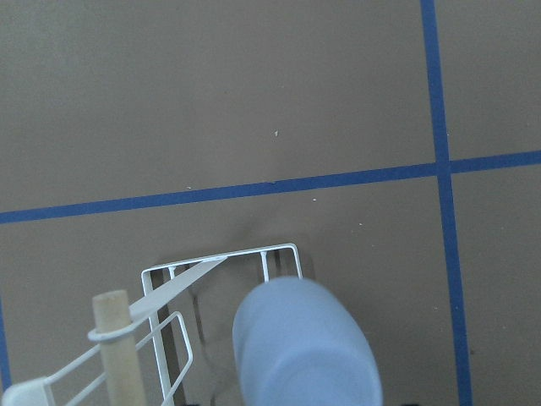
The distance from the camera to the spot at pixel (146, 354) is 34 centimetres.
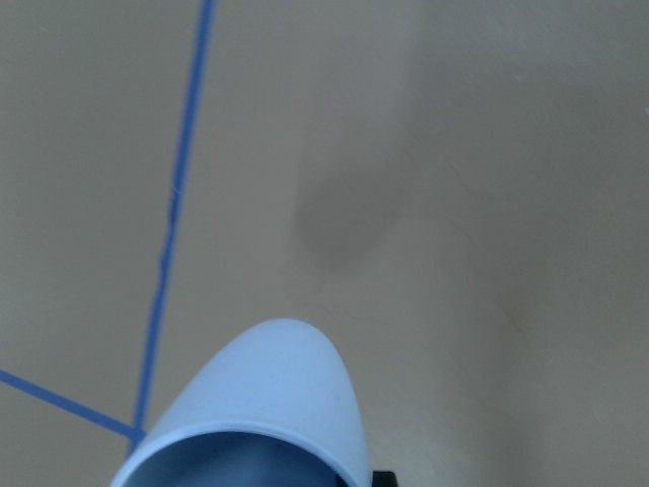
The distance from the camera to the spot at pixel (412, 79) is 29 centimetres.
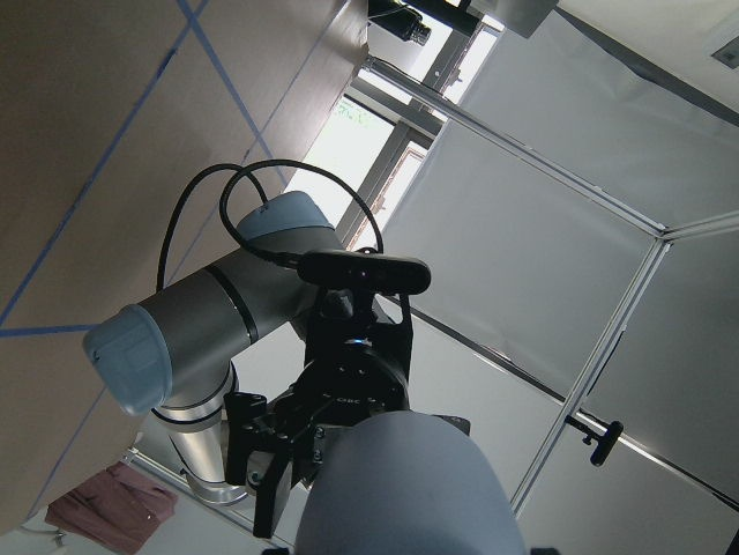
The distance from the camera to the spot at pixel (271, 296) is 44 centimetres.
